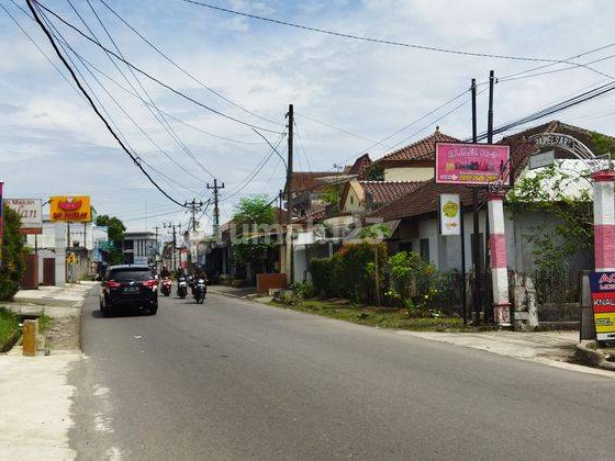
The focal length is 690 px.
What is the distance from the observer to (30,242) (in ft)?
193

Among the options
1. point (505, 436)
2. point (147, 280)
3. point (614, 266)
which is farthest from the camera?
point (147, 280)

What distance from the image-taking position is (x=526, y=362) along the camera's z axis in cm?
1172

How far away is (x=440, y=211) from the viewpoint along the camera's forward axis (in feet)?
61.5

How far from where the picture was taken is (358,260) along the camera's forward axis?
26463mm

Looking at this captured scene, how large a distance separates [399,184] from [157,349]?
27996 millimetres

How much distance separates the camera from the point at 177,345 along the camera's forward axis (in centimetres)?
1405

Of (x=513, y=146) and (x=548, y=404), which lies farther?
(x=513, y=146)

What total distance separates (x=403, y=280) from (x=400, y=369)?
1304 cm

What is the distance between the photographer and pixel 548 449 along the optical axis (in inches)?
237

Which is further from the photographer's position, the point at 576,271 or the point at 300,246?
the point at 300,246

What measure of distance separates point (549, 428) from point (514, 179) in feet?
45.7

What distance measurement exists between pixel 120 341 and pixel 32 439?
8.79 m

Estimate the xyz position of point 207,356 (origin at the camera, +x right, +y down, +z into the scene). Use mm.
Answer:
(-1791, 2241, 12225)

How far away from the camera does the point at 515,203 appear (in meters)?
20.6

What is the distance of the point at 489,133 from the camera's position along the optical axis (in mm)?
24062

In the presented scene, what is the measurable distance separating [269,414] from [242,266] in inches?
1952

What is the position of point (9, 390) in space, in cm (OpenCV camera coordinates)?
(-391, 210, 889)

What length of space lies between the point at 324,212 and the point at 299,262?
8191mm

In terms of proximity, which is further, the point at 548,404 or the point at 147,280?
the point at 147,280

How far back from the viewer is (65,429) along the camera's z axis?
687 cm

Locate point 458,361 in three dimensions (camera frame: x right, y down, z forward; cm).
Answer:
(251, 219, 1161)

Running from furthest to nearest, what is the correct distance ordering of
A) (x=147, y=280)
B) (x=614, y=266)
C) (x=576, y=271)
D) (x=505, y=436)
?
(x=147, y=280), (x=576, y=271), (x=614, y=266), (x=505, y=436)
